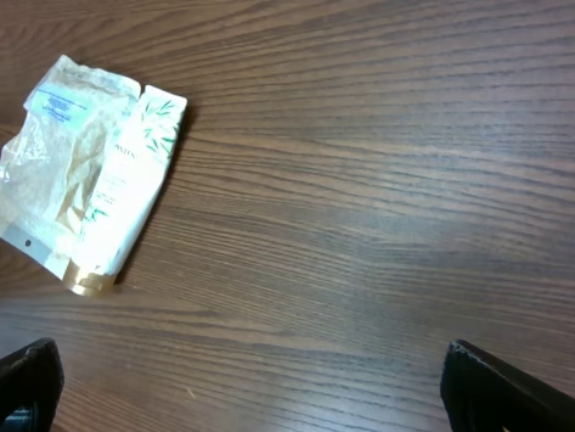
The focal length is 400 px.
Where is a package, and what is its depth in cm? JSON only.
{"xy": [91, 121], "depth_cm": 40.1}
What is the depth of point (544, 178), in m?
0.26
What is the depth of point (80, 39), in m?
0.45
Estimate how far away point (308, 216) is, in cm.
33.2
